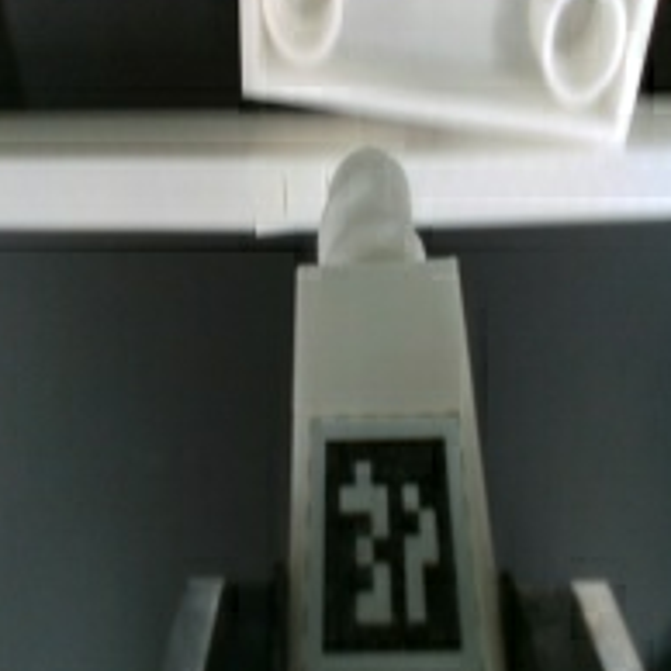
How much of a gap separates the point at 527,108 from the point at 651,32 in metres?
0.064

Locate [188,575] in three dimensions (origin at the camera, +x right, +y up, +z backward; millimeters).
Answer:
(-101, -93, -383)

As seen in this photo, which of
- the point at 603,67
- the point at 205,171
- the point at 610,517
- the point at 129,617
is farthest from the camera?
the point at 129,617

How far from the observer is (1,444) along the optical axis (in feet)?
1.145

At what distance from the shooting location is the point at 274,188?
0.246 m

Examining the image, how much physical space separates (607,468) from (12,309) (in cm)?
34.9

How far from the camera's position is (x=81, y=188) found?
25.2 centimetres

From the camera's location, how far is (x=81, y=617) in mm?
403

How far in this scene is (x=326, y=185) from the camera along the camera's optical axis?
0.243 metres

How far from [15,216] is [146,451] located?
0.116 metres

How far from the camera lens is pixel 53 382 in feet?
1.083

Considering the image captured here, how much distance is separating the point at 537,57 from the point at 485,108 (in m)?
0.036

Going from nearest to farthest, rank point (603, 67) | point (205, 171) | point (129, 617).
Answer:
point (603, 67), point (205, 171), point (129, 617)

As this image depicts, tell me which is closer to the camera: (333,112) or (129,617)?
(333,112)

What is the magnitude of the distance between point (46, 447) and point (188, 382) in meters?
0.099

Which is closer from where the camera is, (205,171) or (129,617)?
(205,171)

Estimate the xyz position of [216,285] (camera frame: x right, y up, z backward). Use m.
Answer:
(-0.065, 0.015, -0.301)

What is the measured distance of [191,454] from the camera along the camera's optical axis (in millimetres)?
344

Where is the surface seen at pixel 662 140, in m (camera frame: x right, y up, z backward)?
(0.141, 0.047, -0.231)

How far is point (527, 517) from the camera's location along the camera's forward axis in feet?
1.126

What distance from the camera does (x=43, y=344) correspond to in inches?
12.62

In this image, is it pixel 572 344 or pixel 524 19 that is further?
pixel 572 344

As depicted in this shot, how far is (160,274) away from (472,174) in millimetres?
169
